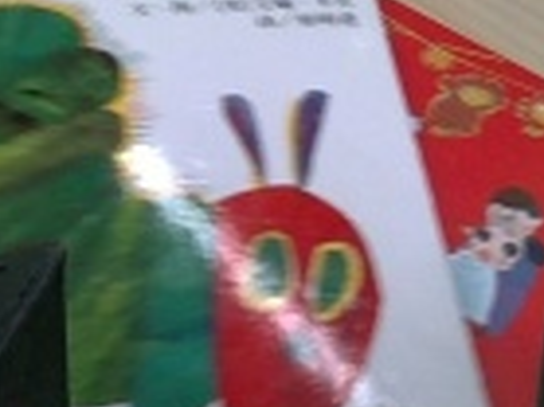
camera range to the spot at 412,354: 13.4 cm.
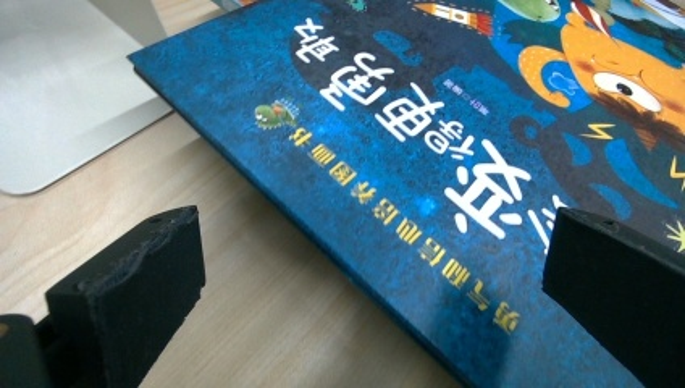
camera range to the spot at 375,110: 12.8 cm.
